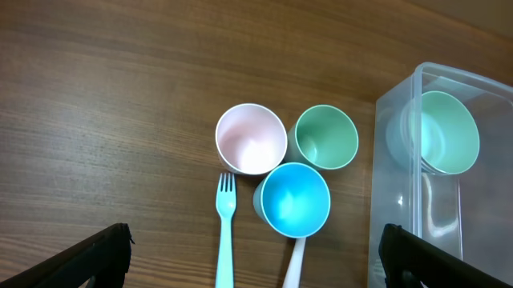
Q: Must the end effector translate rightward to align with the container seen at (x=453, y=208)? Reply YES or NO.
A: YES.
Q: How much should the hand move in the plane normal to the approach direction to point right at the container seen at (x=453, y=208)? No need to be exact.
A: Right by 31 cm, then down by 20 cm.
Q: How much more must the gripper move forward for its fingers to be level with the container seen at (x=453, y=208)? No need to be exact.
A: 25 cm.
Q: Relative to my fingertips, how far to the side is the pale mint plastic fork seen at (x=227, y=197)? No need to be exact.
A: Left by 4 cm.
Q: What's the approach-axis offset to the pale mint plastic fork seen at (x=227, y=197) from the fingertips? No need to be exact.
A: 19 cm.
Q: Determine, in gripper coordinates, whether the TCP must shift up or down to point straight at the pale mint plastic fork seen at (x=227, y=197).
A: Down.
